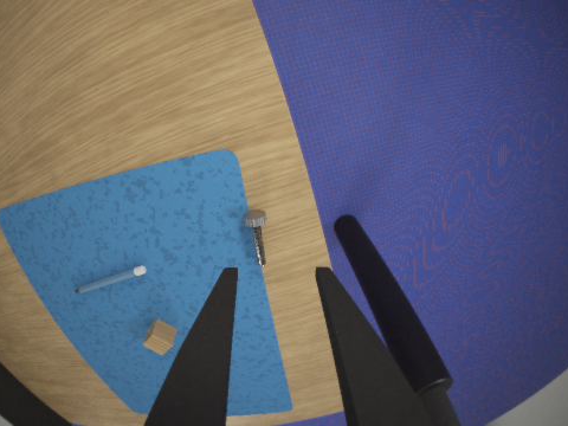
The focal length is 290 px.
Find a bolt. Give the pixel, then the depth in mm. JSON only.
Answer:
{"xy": [255, 221], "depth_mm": 228}

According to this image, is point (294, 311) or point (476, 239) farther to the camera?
point (476, 239)

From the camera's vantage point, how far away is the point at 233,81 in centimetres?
19.8

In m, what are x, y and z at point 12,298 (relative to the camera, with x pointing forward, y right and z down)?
(0.269, -0.385, 0.125)

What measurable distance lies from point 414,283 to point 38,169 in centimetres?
129.5

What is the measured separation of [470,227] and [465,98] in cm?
53.6

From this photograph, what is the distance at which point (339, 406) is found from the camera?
418 mm

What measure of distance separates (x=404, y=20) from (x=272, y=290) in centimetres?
88.5

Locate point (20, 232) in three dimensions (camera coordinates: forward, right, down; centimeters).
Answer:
(22.8, -29.4, 2.2)

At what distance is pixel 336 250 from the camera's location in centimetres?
103.4

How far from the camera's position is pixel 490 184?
3.222 ft

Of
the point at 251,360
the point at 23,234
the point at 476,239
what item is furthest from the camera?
the point at 476,239

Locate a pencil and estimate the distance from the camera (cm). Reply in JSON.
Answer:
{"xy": [111, 279], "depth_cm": 25.4}

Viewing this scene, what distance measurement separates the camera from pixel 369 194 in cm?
95.1

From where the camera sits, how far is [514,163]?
3.129ft

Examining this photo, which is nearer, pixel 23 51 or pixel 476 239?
pixel 23 51

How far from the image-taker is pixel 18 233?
0.749 ft

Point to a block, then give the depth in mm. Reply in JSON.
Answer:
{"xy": [160, 336], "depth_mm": 273}

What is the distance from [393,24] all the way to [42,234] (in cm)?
97.6

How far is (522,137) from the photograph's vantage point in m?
0.91
